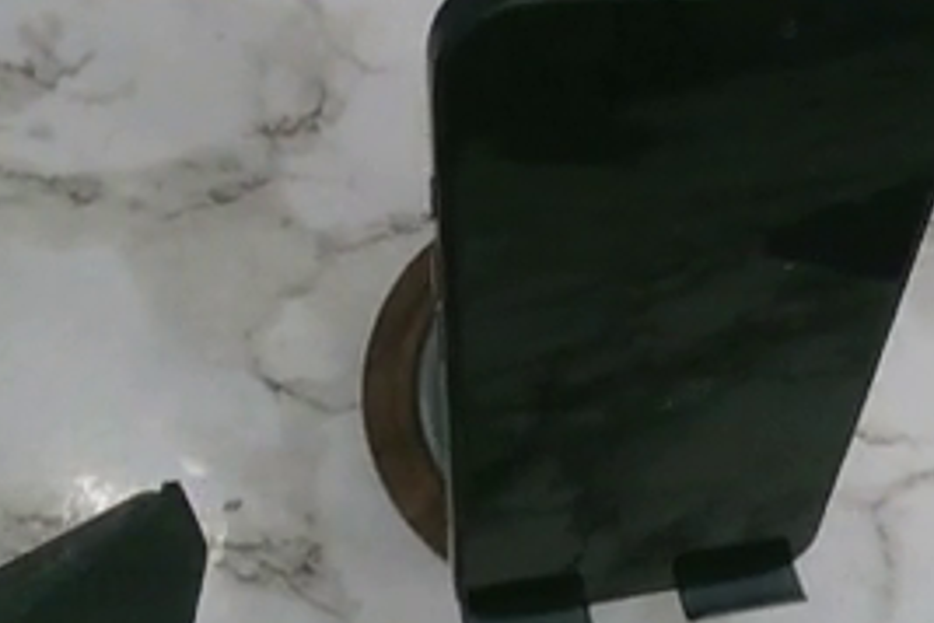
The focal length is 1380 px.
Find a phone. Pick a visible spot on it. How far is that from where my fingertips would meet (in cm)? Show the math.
Where the fingertips would meet: at (580, 529), depth ≈ 14.9 cm
Phone: at (694, 145), depth ≈ 17.4 cm
Ahead = object depth - fingertip depth = 17.4 - 14.9 = 2.5 cm
Right of the fingertips ≈ 1.3 cm
Down from the fingertips ≈ -4.6 cm
Distance = √(ahead² + right² + down²) = √(2.5² + 1.3² + (-4.6)²) = 5.4 cm
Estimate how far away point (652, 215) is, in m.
0.18
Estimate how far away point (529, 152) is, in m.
0.17
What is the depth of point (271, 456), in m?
0.31
